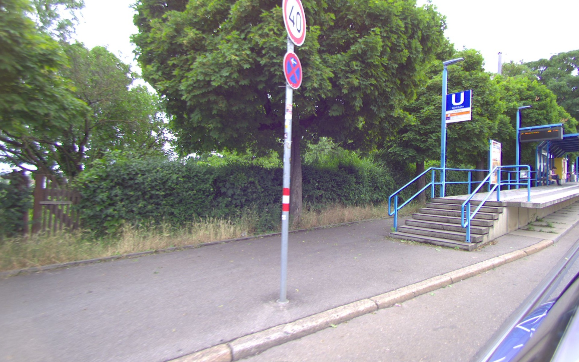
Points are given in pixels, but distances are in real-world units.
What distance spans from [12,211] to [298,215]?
612 cm

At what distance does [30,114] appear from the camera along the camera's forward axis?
4184 millimetres

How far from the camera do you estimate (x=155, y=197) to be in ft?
21.7

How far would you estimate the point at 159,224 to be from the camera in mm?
6633

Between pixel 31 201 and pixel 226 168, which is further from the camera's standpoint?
pixel 226 168

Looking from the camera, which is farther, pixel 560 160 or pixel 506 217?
pixel 560 160

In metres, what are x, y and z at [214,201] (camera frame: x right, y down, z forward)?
(-1.86, 0.59, 7.78)

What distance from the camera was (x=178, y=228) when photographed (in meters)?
7.27

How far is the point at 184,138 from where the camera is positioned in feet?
30.0

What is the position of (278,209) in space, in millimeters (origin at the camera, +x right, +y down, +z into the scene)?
(-193, 844, 8322)

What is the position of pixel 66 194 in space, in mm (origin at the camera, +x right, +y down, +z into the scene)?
(-4292, 320, 5861)

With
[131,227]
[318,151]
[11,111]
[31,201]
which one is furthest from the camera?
[318,151]

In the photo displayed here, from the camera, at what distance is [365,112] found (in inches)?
293

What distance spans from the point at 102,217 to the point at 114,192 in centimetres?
56

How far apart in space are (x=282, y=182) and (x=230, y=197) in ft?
7.52

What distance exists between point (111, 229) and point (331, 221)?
236 inches

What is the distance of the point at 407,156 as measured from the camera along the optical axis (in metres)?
12.1

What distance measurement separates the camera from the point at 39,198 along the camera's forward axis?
5567mm

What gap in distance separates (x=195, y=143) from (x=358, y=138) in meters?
5.38

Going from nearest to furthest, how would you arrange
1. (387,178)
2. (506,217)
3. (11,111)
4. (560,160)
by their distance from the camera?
(11,111) → (506,217) → (387,178) → (560,160)

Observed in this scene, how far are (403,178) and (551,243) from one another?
7.06 meters

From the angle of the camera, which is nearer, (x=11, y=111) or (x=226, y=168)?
(x=11, y=111)

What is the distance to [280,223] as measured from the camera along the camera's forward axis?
8.70 meters
